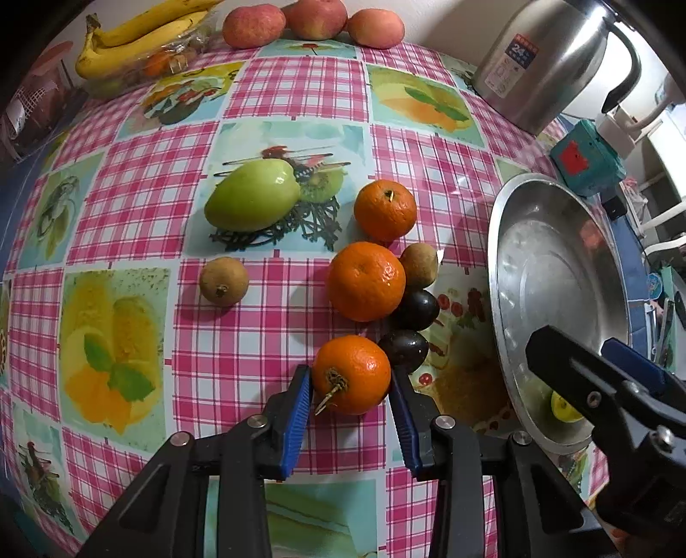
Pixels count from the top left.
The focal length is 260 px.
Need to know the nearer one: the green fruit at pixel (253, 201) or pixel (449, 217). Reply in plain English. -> For the green fruit at pixel (253, 201) versus pixel (449, 217), closer to the camera is the green fruit at pixel (253, 201).
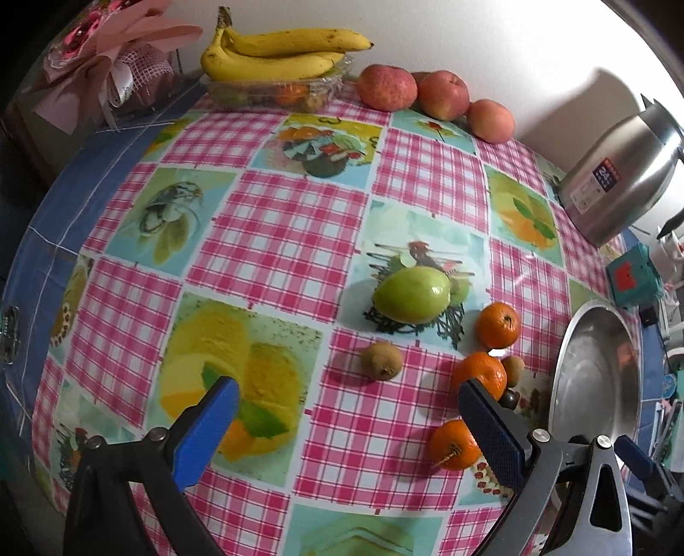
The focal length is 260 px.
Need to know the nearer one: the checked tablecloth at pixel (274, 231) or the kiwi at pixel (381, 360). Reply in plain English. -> For the checked tablecloth at pixel (274, 231) versus the kiwi at pixel (381, 360), closer to the camera is the kiwi.
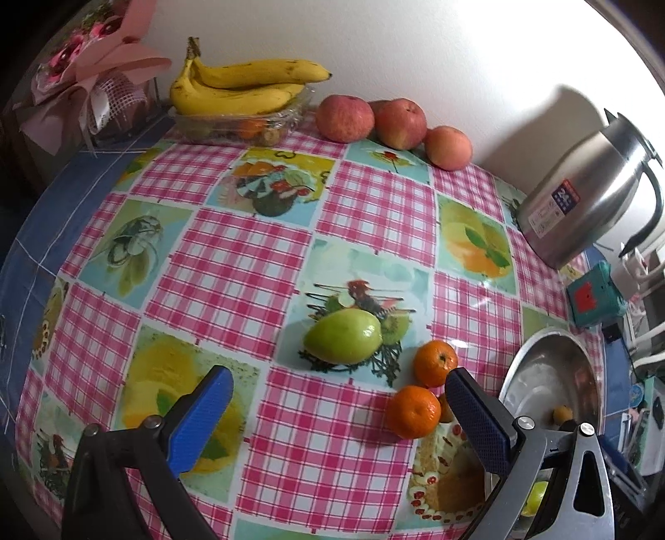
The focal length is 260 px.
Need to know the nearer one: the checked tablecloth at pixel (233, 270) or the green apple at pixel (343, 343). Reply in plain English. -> For the checked tablecloth at pixel (233, 270) versus the green apple at pixel (343, 343), closer to the camera is the green apple.
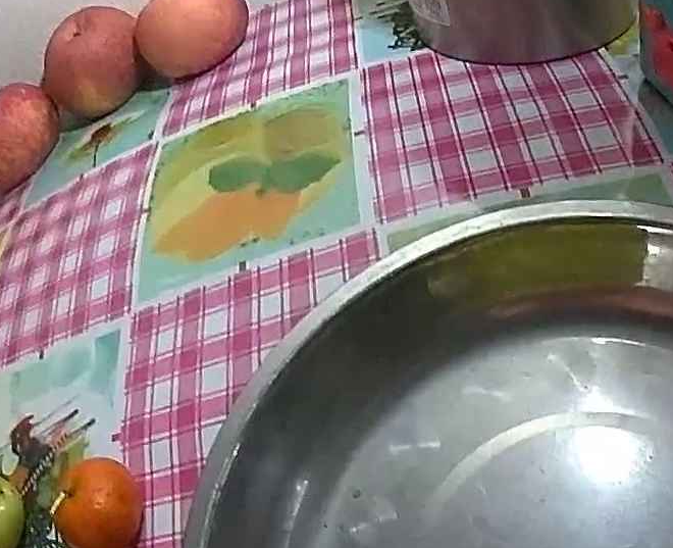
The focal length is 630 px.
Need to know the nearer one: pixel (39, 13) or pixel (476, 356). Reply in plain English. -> For pixel (39, 13) versus pixel (476, 356), closer to the camera is pixel (476, 356).
